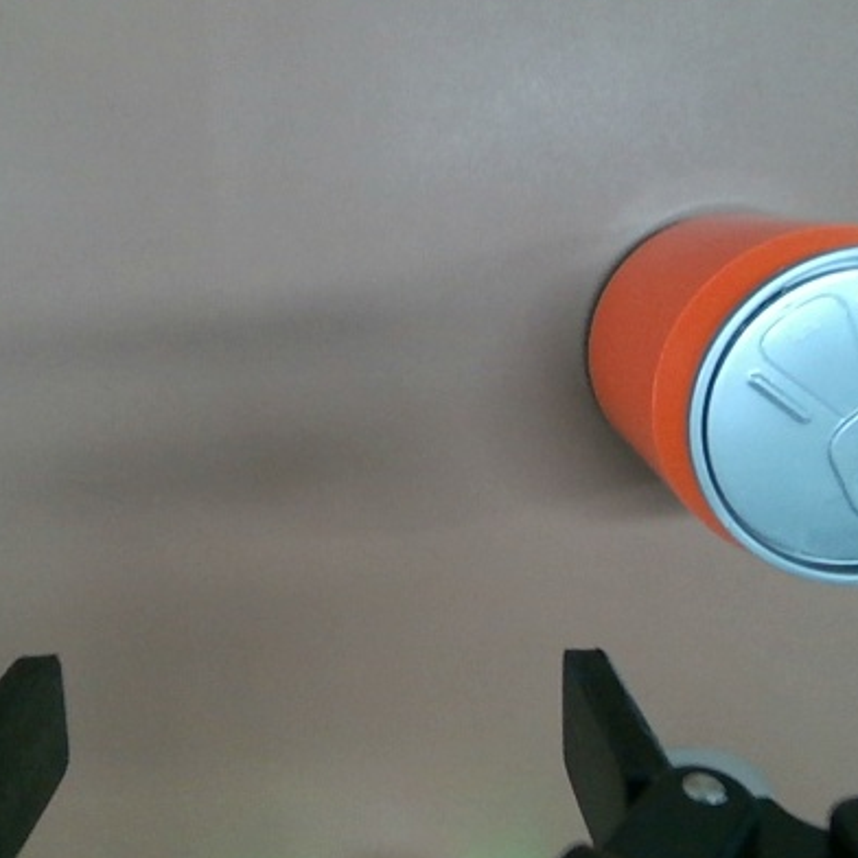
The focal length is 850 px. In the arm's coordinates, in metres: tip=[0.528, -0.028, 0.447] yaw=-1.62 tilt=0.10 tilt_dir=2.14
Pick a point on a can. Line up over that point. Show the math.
Can: pixel (815, 406)
Where the gripper would land: (401, 328)
Error right in the image ≈ 0.207 m
Error up in the image ≈ -0.010 m
Image right, in the arm's axes = (cos(yaw), sin(yaw)) = (cos(-1.62), sin(-1.62)) = (-0.049, -0.999)
Image up, in the arm's axes = (-sin(yaw), cos(yaw)) = (0.999, -0.049)
Move = error right * image right + error up * image up = 0.207 * (-0.049, -0.999) + (-0.010) * (0.999, -0.049) = (-0.020, -0.206) m
Goal = tip + move = (0.528, -0.028) + (-0.020, -0.206) = (0.508, -0.234) m
Distance to move = sqrt((-0.020)^2 + (-0.206)^2) = 0.207 m
Lined up before the move (within 0.02 m)? 0.207 >= 0.02, so no
